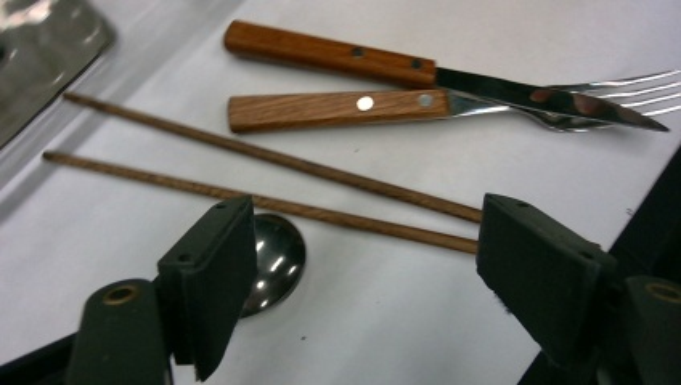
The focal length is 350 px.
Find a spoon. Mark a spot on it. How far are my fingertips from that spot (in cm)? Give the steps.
Where the fingertips would meet: at (369, 215), depth ≈ 11.4 cm
Spoon: at (273, 260), depth ≈ 15.0 cm
Forward = object depth − fingertip depth = 15.0 − 11.4 = 3.6 cm
Right of the fingertips ≈ -3.8 cm
Down from the fingertips ≈ 2.2 cm
Total distance = √(forward² + right² + down²) = √(3.6² + (-3.8)² + 2.2²) = 5.7 cm
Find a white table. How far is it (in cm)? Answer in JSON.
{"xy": [386, 320], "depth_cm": 15.1}
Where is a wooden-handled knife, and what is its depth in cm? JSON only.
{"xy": [338, 53], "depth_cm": 15.8}
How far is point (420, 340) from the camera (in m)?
0.150
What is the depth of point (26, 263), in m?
0.149
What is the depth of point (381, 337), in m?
0.149
